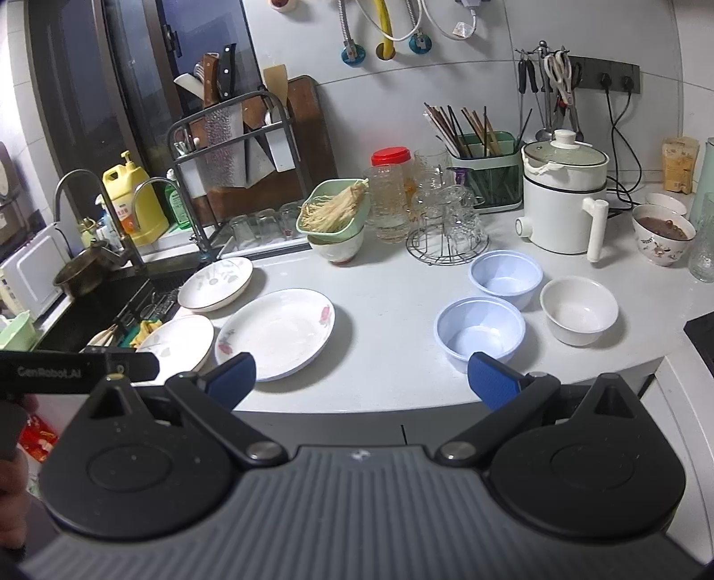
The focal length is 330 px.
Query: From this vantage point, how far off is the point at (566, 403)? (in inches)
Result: 2.9 inches.
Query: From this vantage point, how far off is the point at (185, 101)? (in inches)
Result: 32.6 inches.
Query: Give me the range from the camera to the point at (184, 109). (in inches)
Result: 33.0 inches.
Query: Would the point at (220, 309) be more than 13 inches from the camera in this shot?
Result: Yes.
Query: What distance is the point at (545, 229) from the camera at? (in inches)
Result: 21.1 inches.
